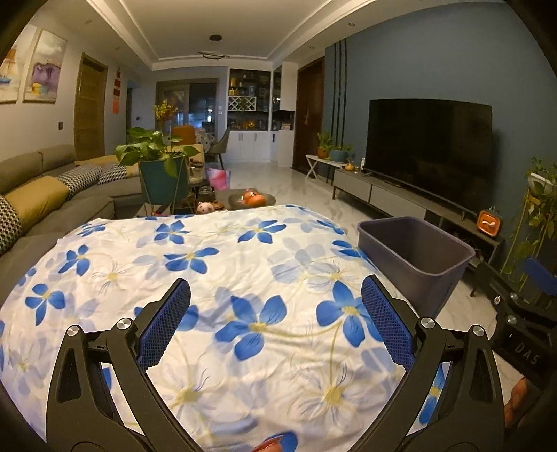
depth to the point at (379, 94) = 1.911 m
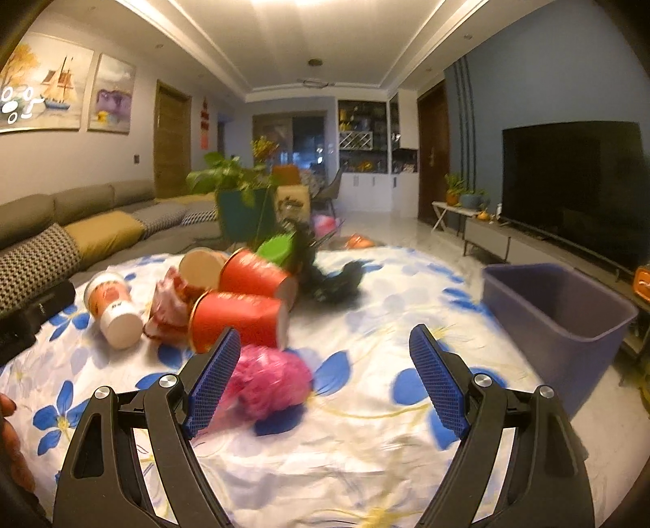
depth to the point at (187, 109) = 2.653 m
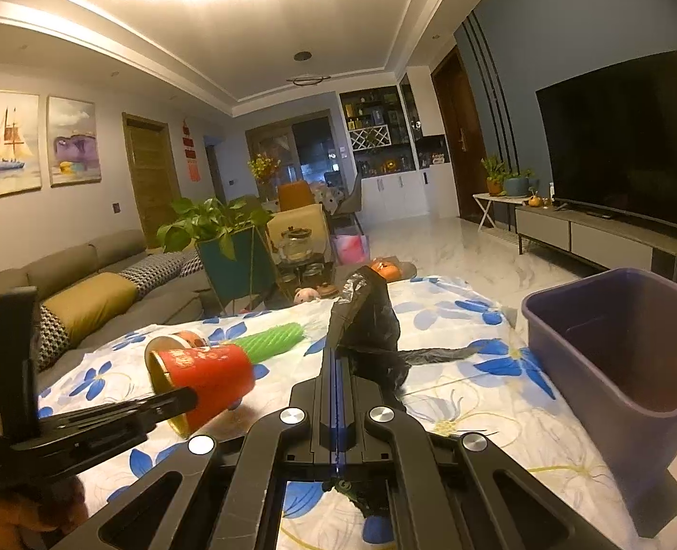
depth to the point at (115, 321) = 1.227 m
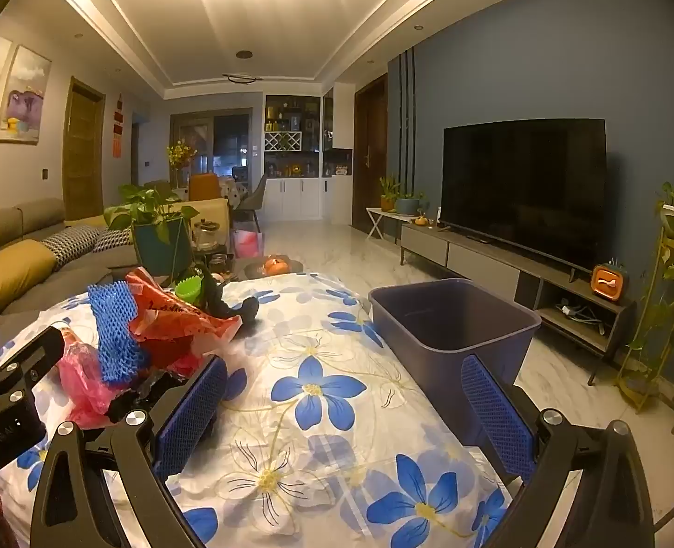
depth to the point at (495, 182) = 1.630 m
